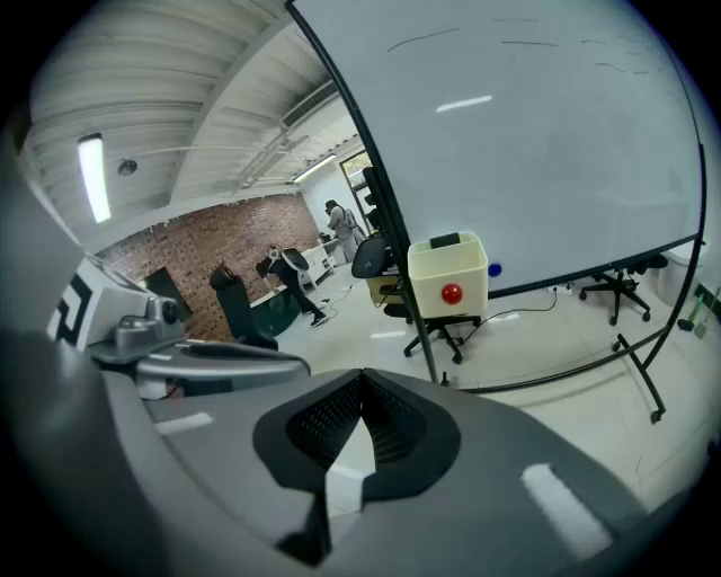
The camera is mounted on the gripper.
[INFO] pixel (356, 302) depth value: 2.316 meters.
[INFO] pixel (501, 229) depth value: 0.245 meters.
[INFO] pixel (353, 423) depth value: 0.093 meters.
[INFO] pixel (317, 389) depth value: 0.073 meters.
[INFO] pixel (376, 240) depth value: 0.965 meters.
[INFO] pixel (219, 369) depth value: 0.067 meters.
